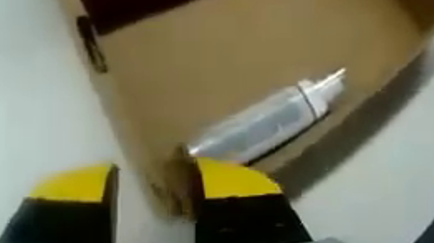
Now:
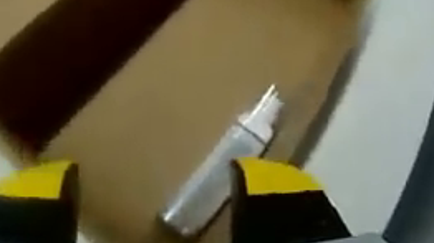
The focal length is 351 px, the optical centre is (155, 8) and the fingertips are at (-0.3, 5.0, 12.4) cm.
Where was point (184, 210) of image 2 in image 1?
[213, 150]
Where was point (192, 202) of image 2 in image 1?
[224, 145]
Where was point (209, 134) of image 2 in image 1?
[264, 91]
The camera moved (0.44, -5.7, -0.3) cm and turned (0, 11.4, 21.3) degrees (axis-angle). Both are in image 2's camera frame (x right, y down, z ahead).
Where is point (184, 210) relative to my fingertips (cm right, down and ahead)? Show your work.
Same point in image 1: (213, 150)
Lens distortion: too large to triangulate
Depth ≈ 18.5 cm
Right of the camera ≈ 1.8 cm
Down from the camera ≈ 12.2 cm
Offset = (right, down, depth) - fingertips = (1.8, 12.2, 18.5) - (-0.3, 5.0, 12.4) = (2.1, 7.2, 6.1) cm
Is that point where the fingertips would close? no
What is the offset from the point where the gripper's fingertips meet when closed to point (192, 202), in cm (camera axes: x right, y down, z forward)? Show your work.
Same point in image 1: (224, 145)
Lens distortion: too large to triangulate
Depth ≈ 18.8 cm
Right of the camera ≈ 2.3 cm
Down from the camera ≈ 11.8 cm
Offset = (right, down, depth) - fingertips = (2.3, 11.8, 18.8) - (-0.3, 5.0, 12.4) = (2.6, 6.8, 6.4) cm
Is that point where the fingertips would close? no
